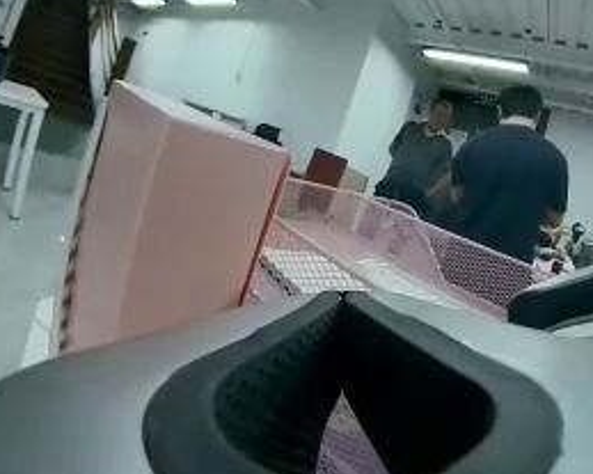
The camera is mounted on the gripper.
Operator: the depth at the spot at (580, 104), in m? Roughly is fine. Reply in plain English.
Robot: The scene depth at the spot at (580, 104) is 3.4 m.
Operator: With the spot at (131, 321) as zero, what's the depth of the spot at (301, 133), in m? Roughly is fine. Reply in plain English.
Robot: Along the optical axis, the spot at (301, 133) is offset behind the spot at (131, 321) by 3.5 m.
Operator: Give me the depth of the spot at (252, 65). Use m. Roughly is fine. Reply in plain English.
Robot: The range from the camera to the spot at (252, 65) is 4.0 m.
